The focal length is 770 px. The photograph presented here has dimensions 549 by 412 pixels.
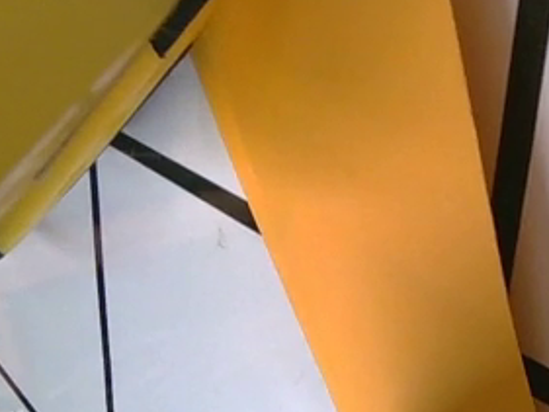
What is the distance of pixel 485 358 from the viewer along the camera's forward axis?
7.8 centimetres

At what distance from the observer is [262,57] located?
9.6cm

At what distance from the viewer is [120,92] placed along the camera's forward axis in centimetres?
9.0

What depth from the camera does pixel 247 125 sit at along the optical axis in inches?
4.05

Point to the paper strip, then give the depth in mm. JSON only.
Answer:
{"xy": [350, 147], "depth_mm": 88}

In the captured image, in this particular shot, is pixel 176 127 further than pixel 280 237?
Yes

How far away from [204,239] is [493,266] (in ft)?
0.201

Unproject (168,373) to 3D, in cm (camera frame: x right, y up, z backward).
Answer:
(-2.0, -3.2, -15.0)

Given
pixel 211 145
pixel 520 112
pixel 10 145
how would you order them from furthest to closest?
pixel 211 145, pixel 520 112, pixel 10 145

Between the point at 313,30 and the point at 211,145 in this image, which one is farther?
the point at 211,145

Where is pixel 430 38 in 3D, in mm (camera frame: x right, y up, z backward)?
(16, 17, -76)

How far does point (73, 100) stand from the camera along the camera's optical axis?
0.170 ft

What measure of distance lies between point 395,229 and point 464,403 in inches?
0.81

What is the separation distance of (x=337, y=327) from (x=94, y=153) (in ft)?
0.126

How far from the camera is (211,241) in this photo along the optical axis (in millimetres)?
125

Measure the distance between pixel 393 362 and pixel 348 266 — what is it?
13 mm

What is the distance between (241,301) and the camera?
0.398 feet

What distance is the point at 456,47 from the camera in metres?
0.073
